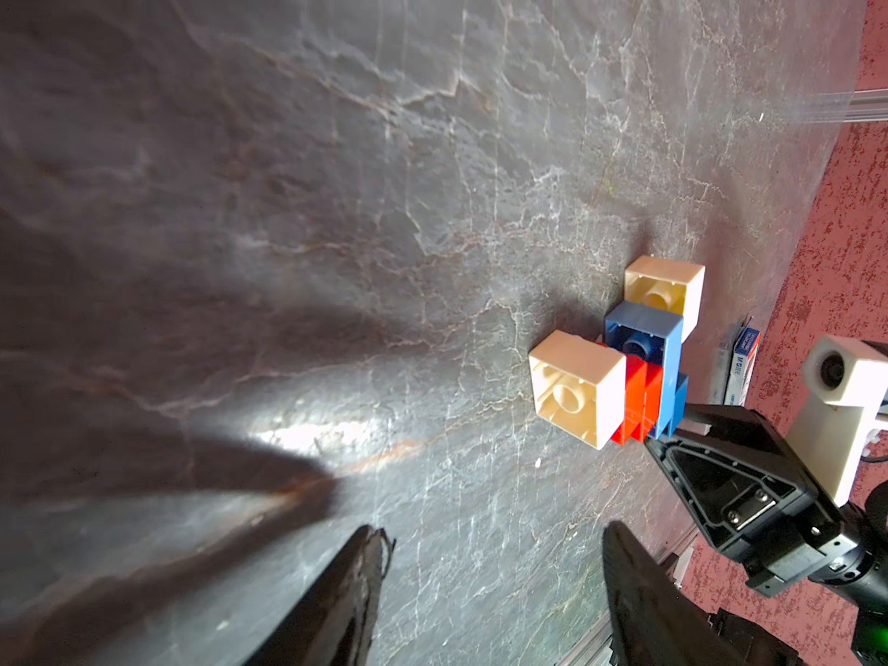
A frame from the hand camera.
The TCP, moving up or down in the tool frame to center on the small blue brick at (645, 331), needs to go ten millimetres up.
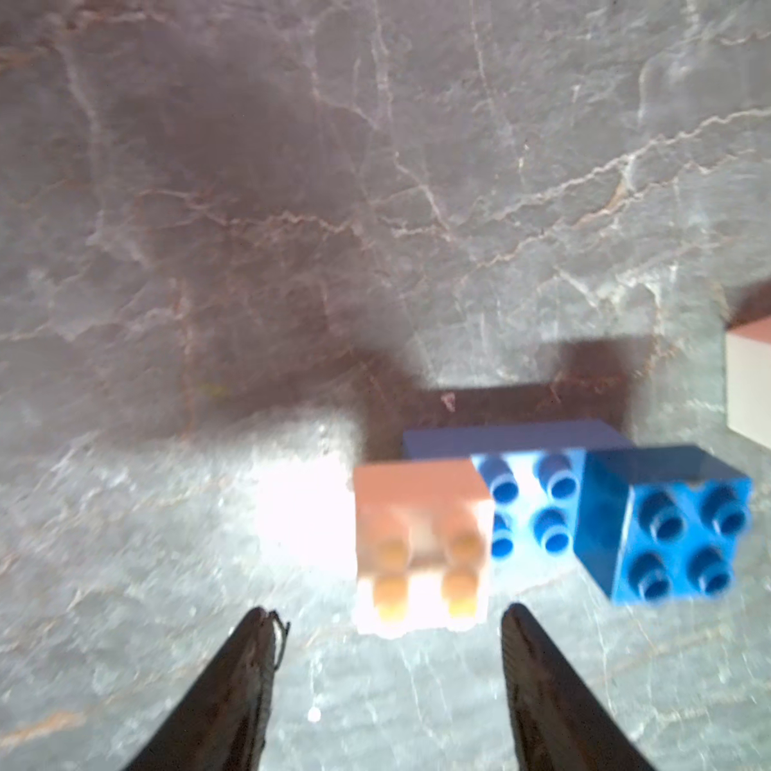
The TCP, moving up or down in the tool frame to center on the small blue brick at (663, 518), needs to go sixteen millimetres up.
